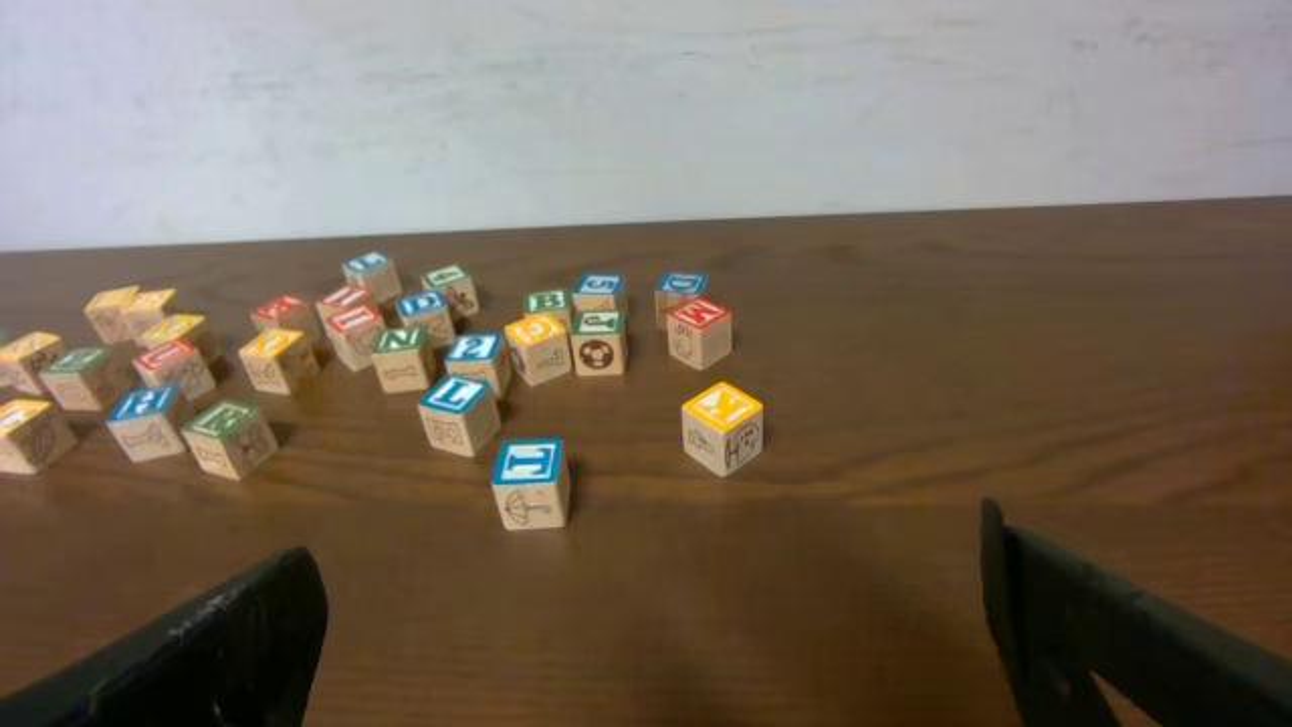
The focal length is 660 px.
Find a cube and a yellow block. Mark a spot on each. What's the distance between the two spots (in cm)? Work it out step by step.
Cube: at (459, 404), depth ≈ 34.6 cm
Yellow block: at (723, 404), depth ≈ 33.0 cm
Gap across the image ≈ 13.8 cm
Depth gap = 34.6 - 33.0 = 1.6 cm
Distance = sqrt(gap across the image^2 + depth gap^2) = sqrt(13.8^2 + 1.6^2) = 13.9 cm
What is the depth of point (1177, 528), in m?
0.282
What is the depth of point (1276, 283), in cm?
44.0
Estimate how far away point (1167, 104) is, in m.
0.531
